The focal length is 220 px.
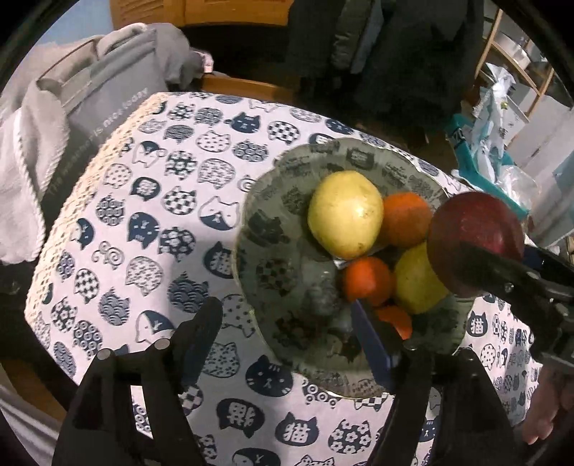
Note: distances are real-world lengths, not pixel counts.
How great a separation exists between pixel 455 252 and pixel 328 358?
142 mm

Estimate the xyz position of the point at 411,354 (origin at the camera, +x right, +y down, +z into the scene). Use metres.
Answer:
(0.048, 0.043, 0.066)

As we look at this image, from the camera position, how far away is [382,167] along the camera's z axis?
0.821 feet

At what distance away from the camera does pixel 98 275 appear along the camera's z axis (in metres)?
0.17

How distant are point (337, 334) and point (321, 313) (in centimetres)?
2.7

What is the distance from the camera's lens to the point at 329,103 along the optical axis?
0.56 metres

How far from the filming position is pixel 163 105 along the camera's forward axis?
24.7 centimetres

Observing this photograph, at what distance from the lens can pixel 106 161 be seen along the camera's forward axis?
0.20 m

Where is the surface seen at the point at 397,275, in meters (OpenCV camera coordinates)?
(0.103, 0.031, 0.183)

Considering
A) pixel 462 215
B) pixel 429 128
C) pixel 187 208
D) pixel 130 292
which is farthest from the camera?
pixel 429 128

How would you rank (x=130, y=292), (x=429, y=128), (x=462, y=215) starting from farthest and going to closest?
(x=429, y=128), (x=130, y=292), (x=462, y=215)

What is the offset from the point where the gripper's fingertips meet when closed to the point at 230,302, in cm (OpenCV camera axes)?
(-4.9, 1.9, 5.7)

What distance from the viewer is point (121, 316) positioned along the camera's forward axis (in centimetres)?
15.9

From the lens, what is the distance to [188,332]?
8.0 cm

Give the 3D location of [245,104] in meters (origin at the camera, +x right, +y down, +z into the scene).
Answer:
(-0.056, -0.190, 0.260)

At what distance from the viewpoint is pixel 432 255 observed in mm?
108

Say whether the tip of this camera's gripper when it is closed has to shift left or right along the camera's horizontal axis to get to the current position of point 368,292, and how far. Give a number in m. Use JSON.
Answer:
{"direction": "right", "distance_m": 0.068}

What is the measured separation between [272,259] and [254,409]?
140 millimetres

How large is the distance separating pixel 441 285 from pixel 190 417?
0.24 metres

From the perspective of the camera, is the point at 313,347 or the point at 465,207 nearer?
the point at 465,207

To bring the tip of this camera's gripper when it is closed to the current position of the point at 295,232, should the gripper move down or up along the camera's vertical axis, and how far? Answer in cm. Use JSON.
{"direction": "up", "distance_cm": 4.5}

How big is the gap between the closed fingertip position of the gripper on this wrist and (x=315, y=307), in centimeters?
7.7

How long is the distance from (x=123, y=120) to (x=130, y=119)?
1.8cm

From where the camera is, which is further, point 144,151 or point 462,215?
point 144,151

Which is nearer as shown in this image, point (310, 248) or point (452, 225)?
point (452, 225)

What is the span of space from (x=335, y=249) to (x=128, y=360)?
16.7 cm

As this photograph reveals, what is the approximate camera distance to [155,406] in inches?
1.67
